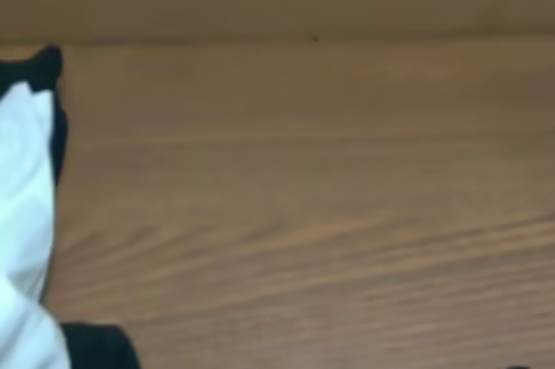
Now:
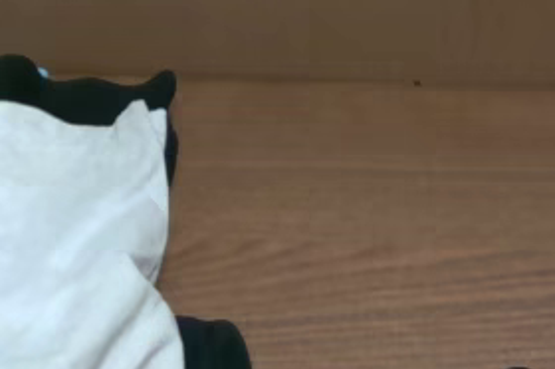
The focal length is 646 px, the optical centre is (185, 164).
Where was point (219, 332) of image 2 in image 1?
[108, 339]
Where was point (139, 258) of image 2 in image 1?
[18, 273]
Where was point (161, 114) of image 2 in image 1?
[46, 96]
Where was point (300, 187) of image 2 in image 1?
[194, 165]
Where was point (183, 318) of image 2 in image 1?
[72, 326]
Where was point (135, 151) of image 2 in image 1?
[17, 145]
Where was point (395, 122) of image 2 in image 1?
[290, 84]
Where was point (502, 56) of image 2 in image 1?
[393, 9]
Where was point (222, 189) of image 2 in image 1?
[115, 172]
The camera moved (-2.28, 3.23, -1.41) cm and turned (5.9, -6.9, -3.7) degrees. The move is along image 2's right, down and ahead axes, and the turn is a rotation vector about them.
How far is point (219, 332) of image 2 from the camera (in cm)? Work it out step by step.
Match in image 1: (108, 339)
Lens distortion: small
With the camera's turn undone = (108, 339) rotated by (-5.9, 6.9, 3.7) degrees = (171, 408)
Shift in y = 408 - 332 = 76 px
Pixels from centre = 408 - 164 = 244 px
Depth = (focal length * move down - pixels from centre * move ahead) / shift = (646 * 3.23 - 244 * (-1.41)) / 76 = (2086.58 - (-344.04)) / 76 = 2430.62 / 76 = 32.0 cm
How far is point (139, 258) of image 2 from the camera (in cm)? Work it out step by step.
Match in image 1: (18, 273)
Lens distortion: small
With the camera's turn undone = (18, 273) rotated by (-5.9, 6.9, 3.7) degrees = (87, 331)
Shift in y = 331 - 258 = 73 px
Pixels from centre = 331 - 164 = 167 px
Depth = (focal length * move down - pixels from centre * move ahead) / shift = (646 * 3.23 - 167 * (-1.41)) / 73 = (2086.58 - (-235.47)) / 73 = 2322.05 / 73 = 31.8 cm
